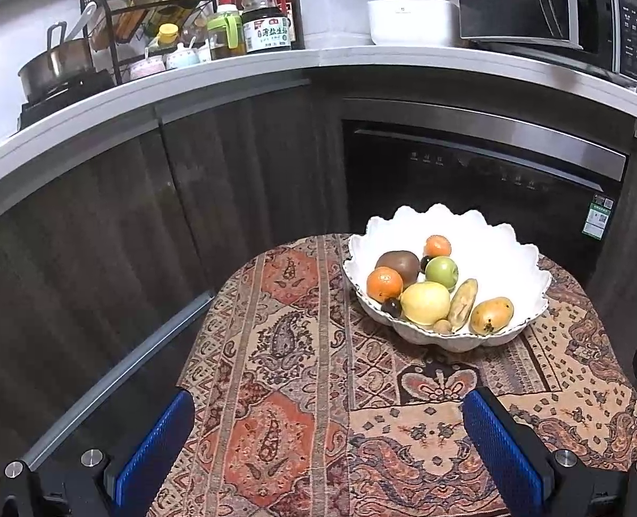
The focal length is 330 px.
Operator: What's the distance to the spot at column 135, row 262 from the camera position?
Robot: Close to 45.0 centimetres.
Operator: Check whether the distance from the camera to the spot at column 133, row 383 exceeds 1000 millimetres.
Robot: nope
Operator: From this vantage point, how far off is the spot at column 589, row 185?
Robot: Depth: 42.8 centimetres.
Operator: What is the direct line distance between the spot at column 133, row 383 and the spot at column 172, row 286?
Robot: The distance is about 19.1 centimetres.
